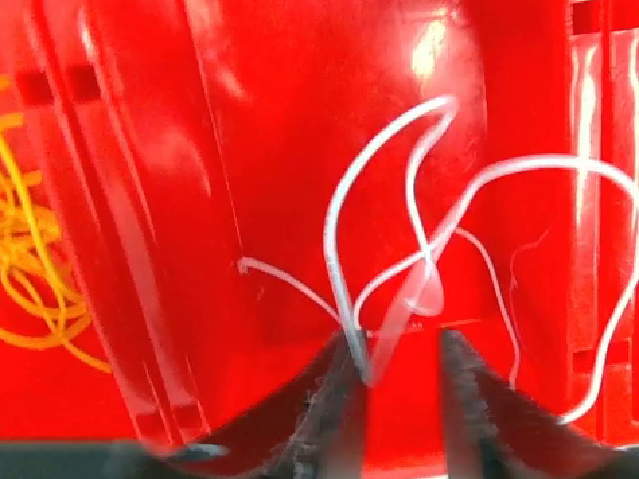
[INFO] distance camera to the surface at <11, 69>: 13.7 centimetres
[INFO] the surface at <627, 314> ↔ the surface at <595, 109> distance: 5.7 centimetres
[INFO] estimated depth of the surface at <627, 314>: 14.8 centimetres
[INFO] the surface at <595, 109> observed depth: 13.0 centimetres
